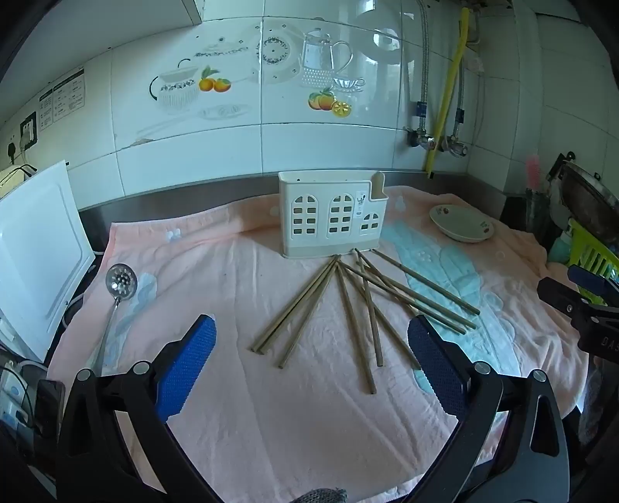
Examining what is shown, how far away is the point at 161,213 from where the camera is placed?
43.4 centimetres

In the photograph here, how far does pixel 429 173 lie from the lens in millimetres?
584

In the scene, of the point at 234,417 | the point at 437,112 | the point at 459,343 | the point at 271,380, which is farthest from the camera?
the point at 437,112

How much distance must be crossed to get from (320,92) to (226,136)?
0.705 ft

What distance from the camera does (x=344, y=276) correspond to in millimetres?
389

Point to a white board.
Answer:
(35, 252)

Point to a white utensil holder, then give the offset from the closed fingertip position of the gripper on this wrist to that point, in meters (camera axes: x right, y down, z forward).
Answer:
(330, 213), offset (0.031, -0.095, 0.258)

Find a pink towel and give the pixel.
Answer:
[294,418]

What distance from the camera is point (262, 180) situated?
474 mm

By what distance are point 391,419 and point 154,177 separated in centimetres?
57.6

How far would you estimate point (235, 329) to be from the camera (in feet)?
0.95

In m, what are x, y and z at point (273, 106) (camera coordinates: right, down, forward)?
(-0.078, -0.291, 0.414)

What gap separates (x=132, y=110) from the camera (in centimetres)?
31.3

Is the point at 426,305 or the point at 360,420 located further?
the point at 426,305

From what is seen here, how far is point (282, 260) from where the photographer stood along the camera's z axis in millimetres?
417

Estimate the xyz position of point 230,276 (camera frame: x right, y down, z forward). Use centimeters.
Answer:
(-13.4, 4.3, 37.5)

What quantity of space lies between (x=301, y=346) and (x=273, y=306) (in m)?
0.08

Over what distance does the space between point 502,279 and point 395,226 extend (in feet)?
0.93

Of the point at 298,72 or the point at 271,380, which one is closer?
the point at 271,380

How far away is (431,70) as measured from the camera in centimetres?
43.2

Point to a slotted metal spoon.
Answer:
[120, 281]
